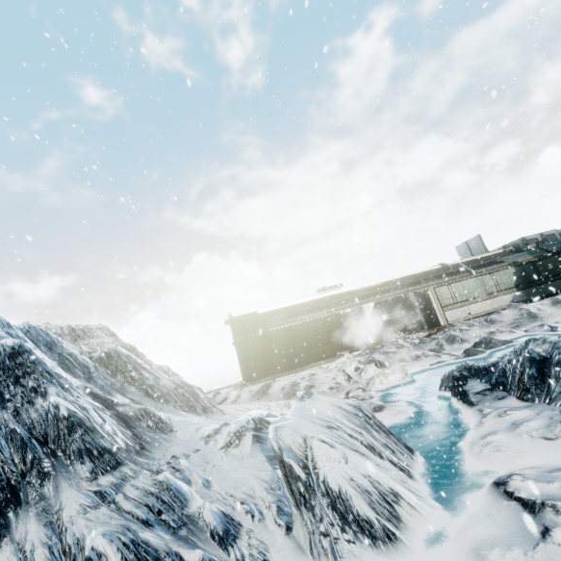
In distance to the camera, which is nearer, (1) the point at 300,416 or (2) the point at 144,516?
(2) the point at 144,516

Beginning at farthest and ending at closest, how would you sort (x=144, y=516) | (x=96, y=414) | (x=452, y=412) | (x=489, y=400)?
1. (x=452, y=412)
2. (x=489, y=400)
3. (x=96, y=414)
4. (x=144, y=516)

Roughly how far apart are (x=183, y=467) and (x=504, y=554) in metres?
4.39

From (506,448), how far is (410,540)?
8.21 ft

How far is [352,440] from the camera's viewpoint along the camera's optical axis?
527 centimetres

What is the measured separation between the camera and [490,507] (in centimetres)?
399

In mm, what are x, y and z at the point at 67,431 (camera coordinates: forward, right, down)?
(4996, -3461, 2454)

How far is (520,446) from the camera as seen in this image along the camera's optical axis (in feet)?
16.8

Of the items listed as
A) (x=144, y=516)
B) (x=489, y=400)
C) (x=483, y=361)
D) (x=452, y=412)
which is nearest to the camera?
(x=144, y=516)

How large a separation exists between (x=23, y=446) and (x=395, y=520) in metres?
5.46

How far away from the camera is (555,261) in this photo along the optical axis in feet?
78.6

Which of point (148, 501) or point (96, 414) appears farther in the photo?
point (96, 414)

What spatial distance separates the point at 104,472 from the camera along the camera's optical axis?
4631mm

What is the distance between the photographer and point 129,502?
13.9ft

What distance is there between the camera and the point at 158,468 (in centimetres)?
514

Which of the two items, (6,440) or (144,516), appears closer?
(144,516)

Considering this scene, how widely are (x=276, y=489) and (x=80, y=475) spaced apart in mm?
2892

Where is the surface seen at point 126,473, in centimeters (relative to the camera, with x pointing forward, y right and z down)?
(471, -234, 293)

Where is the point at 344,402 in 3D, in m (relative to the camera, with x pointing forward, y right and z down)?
(6.09, 1.22, 2.36)

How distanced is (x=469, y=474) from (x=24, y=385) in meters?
7.89

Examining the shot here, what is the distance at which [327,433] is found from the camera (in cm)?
518

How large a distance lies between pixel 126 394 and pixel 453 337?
15.4 metres

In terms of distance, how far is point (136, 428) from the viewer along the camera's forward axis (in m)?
6.32
